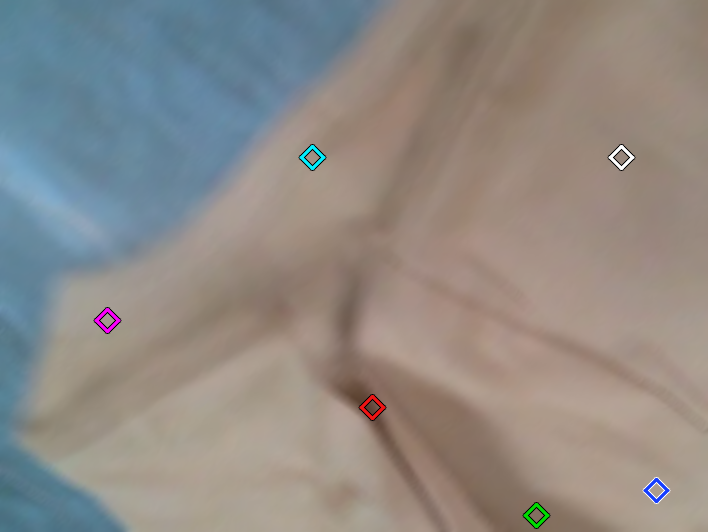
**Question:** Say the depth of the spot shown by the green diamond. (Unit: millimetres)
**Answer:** Approximately 177 mm.

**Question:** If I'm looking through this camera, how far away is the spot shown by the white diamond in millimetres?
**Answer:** Approximately 168 mm.

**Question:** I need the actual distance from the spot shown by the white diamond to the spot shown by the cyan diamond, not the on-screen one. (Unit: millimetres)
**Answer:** Approximately 72 mm.

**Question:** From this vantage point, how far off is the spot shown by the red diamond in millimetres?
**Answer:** Approximately 185 mm.

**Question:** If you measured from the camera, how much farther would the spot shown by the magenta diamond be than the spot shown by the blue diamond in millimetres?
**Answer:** Approximately 31 mm.

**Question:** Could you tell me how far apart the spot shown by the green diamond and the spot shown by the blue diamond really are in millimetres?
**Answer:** Approximately 29 mm.

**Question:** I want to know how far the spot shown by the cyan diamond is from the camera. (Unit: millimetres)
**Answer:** Approximately 185 mm.

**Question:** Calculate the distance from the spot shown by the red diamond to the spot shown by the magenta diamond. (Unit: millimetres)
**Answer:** Approximately 73 mm.

